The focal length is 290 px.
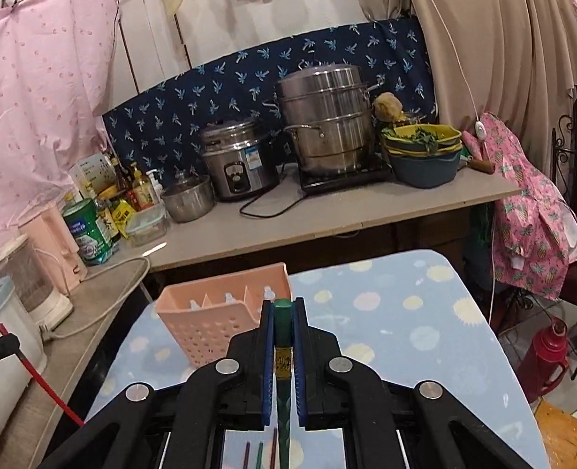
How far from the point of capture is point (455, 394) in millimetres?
277

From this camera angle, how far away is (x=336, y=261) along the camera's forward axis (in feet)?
2.729

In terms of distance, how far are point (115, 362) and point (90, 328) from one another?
3.52 inches

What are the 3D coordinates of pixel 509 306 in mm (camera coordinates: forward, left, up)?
(943, -936, -300)

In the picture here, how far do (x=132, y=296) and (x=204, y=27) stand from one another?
111.6 cm

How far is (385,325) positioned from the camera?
416 millimetres

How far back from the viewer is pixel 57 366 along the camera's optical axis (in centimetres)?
38.9

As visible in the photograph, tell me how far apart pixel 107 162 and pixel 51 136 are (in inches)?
13.90

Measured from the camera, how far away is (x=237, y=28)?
1007 mm

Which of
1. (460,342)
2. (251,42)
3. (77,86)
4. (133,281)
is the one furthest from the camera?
(251,42)

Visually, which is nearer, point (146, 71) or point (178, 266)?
point (178, 266)

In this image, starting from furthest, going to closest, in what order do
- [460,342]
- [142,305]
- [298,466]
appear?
[142,305]
[460,342]
[298,466]

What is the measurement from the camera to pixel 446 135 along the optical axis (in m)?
0.741

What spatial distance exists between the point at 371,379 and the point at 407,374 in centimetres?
33.2

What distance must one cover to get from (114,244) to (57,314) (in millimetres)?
412

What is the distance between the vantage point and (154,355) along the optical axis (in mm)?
474

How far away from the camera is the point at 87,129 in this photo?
0.958 m

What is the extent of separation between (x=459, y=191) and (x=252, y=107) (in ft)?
2.691

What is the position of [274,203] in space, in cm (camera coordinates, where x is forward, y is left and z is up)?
(88.6, 4.2, 9.4)

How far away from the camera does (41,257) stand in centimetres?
55.6

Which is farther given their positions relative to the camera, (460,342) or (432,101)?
(432,101)

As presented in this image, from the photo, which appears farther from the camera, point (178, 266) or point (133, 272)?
point (178, 266)

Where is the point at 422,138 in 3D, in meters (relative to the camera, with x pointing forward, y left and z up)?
(0.655, -0.342, 0.244)
